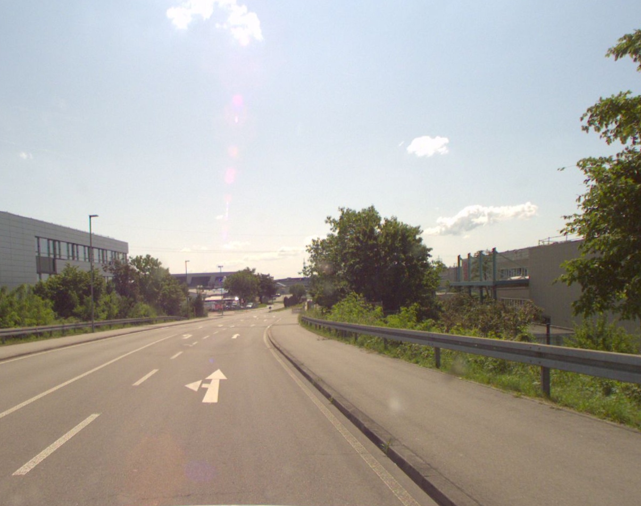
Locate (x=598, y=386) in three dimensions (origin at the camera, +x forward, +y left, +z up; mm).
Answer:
(8356, -3898, -1973)

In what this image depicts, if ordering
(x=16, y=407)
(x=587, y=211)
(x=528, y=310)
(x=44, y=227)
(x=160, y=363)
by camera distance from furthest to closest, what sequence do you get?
1. (x=44, y=227)
2. (x=528, y=310)
3. (x=160, y=363)
4. (x=587, y=211)
5. (x=16, y=407)

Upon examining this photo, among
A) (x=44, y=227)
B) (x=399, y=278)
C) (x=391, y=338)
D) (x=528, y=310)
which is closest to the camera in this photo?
(x=391, y=338)

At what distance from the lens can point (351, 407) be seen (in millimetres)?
7308

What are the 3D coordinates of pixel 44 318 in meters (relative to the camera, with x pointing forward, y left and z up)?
(26.65, 15.73, -3.57)

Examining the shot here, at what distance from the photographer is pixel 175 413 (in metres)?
7.09

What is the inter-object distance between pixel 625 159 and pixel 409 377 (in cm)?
510

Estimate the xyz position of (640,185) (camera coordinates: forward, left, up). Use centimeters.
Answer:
(873, -443, 88)

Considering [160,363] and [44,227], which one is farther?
[44,227]

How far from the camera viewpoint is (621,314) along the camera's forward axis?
966 centimetres

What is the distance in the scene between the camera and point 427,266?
1328 inches

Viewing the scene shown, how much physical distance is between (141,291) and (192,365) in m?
48.5

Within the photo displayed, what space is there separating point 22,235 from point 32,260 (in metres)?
3.43

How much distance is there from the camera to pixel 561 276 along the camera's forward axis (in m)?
10.8

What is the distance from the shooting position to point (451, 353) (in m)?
12.7

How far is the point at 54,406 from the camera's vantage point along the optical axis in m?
7.31

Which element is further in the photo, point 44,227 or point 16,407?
point 44,227

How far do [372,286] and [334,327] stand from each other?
8413mm

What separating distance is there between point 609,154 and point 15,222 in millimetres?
56585

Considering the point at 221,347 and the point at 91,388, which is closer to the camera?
the point at 91,388

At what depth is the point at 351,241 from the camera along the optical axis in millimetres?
39072

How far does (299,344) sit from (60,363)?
9.09 metres

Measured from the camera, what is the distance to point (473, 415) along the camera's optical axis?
6.67 meters
